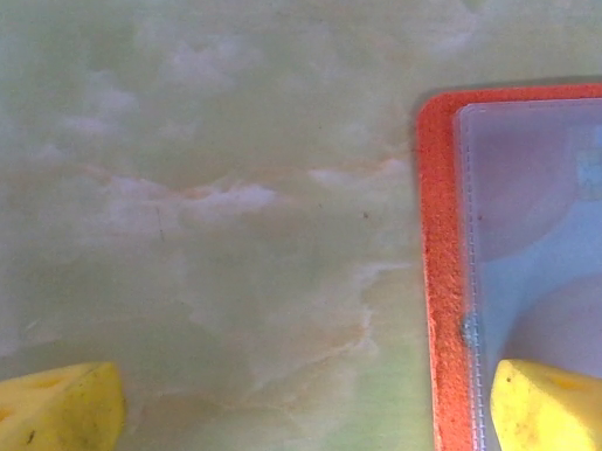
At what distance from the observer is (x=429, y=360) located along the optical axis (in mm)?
101

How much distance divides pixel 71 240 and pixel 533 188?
101 mm

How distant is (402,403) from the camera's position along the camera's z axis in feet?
0.329

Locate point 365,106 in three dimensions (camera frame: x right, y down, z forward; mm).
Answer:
(14, -26, 101)

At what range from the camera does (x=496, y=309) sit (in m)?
0.101

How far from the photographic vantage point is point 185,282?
0.317 feet

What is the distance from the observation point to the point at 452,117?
0.102 meters

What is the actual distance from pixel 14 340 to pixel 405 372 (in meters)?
0.082

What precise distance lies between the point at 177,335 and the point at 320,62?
66 millimetres

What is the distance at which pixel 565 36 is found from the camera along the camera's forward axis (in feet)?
0.347

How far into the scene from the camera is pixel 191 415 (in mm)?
96

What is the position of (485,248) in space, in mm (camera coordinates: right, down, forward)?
(41, 5, 102)

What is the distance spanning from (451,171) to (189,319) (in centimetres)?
6.5

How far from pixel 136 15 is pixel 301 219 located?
0.056 m

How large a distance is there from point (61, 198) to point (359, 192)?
0.063 m

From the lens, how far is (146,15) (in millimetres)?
97

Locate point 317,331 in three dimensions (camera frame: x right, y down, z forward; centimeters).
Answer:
(0.3, 2.3, 9.9)

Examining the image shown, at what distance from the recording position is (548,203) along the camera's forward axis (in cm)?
10.3
